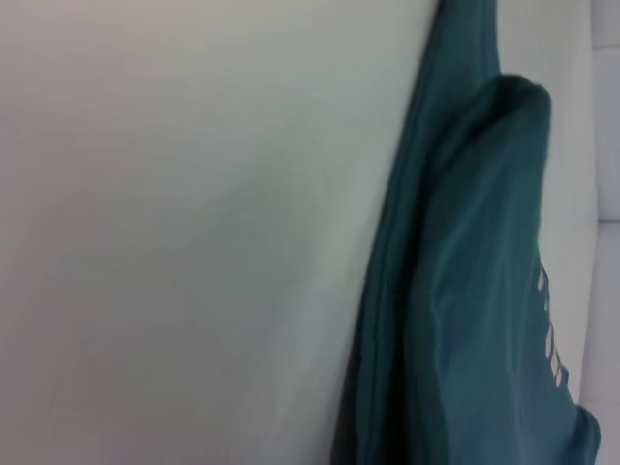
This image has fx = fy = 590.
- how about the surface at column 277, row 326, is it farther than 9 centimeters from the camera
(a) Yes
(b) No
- (a)
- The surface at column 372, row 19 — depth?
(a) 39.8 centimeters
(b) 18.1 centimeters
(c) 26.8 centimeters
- (b)
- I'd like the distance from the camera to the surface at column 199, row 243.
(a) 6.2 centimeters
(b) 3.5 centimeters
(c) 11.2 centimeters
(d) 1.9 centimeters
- (c)
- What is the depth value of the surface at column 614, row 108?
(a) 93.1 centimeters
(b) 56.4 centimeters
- (a)
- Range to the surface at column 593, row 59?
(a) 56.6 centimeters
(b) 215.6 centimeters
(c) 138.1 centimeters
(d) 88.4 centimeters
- (d)
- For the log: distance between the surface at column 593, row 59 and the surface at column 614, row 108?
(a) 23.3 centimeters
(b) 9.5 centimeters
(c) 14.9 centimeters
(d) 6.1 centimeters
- (b)
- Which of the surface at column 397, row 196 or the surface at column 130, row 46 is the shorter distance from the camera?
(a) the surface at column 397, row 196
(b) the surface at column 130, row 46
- (b)
